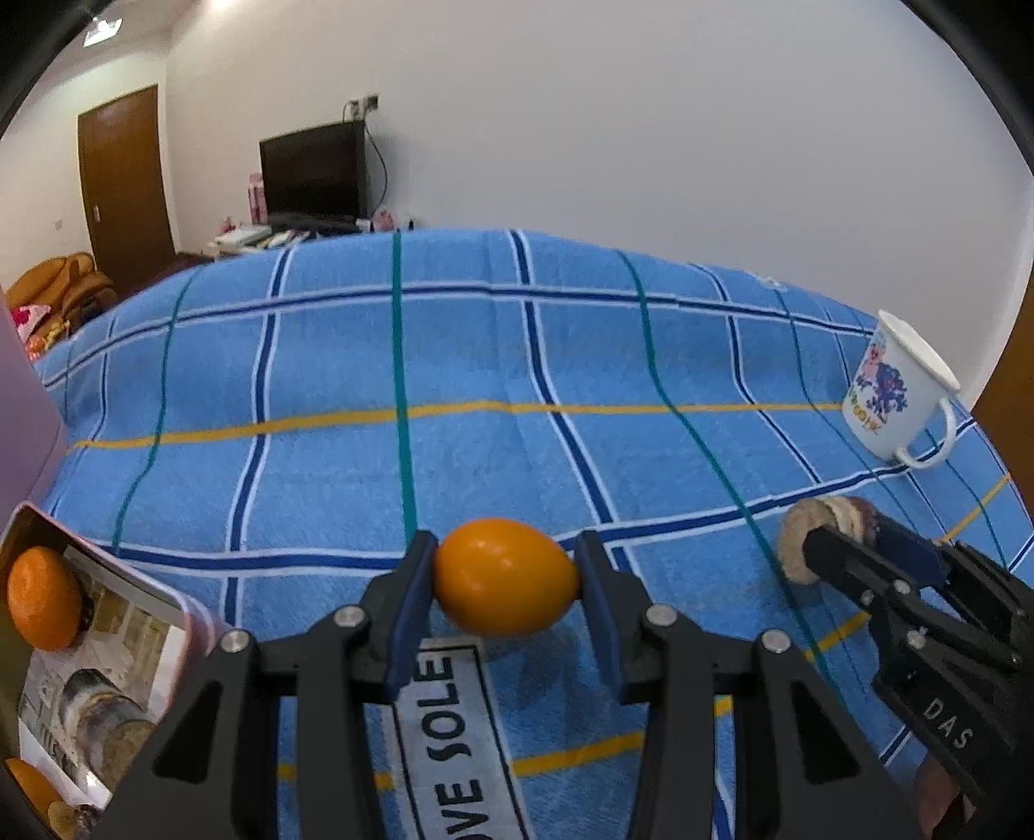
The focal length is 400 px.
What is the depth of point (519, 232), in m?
0.239
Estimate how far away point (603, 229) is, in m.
1.088
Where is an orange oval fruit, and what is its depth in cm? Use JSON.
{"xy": [504, 579], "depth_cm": 9.3}
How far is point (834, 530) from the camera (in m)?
0.104
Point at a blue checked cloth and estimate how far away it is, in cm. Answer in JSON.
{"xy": [278, 491], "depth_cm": 15.4}
